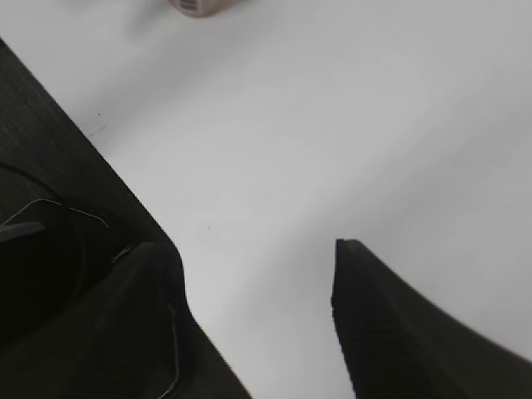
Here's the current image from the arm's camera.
<question>Along the approach vector, what's the offset from the TCP to the bottle at x=195, y=3? [inches] Just the number.</question>
<answer>14.9</answer>
<question>Say whether the arm needs to shift left or right to align with the bottle at x=195, y=3.</question>
<answer>left</answer>
<question>How far above or below the gripper's pointing line is the bottle at x=195, y=3 in the wrist camera image? [inches] Just the number. Count up as positive.</question>
<answer>2.3</answer>
